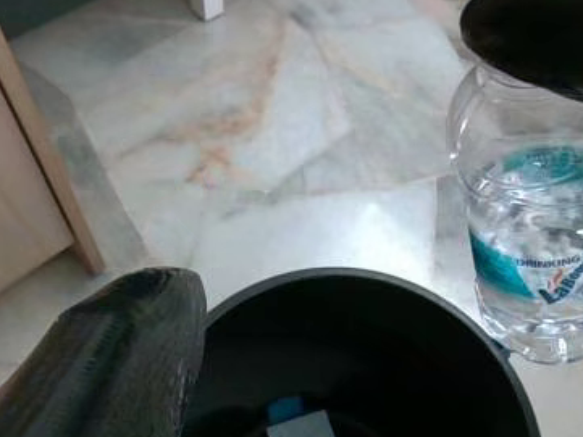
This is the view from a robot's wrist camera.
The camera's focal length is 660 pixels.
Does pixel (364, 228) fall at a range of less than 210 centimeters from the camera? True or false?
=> True.
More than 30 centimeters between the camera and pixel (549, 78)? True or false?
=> False.
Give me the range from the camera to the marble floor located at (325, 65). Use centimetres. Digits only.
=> 105.5
